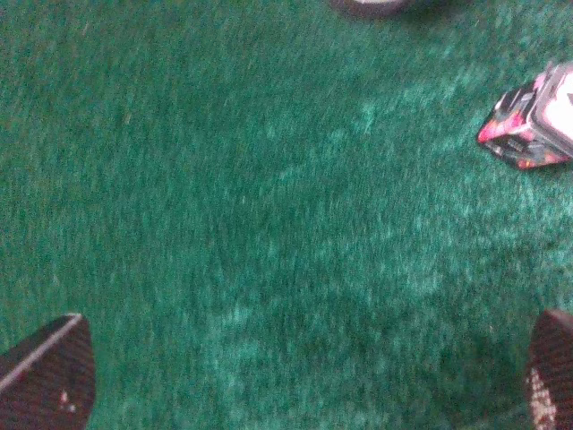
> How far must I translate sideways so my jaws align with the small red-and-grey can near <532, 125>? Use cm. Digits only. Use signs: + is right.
14
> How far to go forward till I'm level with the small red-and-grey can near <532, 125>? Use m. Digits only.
0.22
